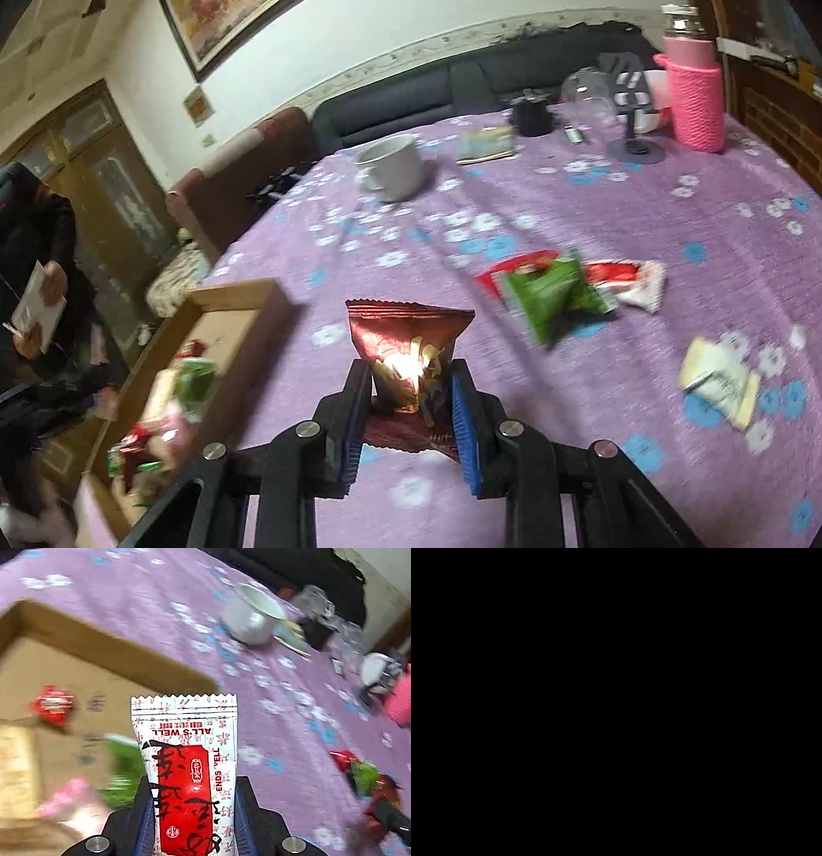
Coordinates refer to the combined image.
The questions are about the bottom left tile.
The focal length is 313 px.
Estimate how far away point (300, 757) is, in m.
0.342
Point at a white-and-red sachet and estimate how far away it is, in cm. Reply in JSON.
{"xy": [184, 785], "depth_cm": 11.0}
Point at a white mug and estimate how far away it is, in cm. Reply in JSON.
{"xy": [251, 615], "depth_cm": 40.9}
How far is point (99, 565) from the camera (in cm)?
40.2
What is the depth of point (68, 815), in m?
0.169
